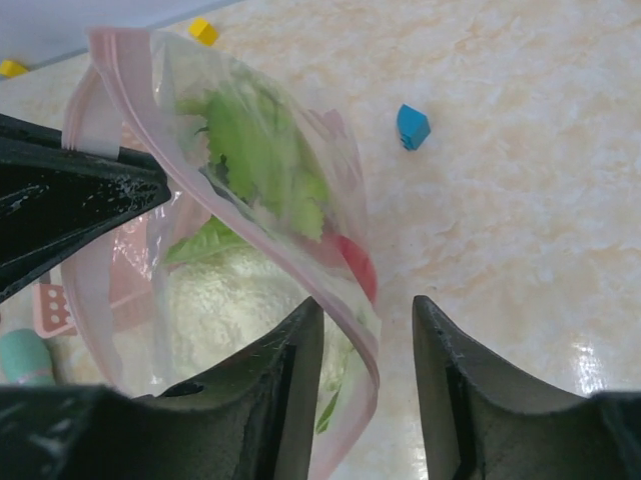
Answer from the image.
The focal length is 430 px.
* **distance from fingertips to the blue block:** 13.4 inches
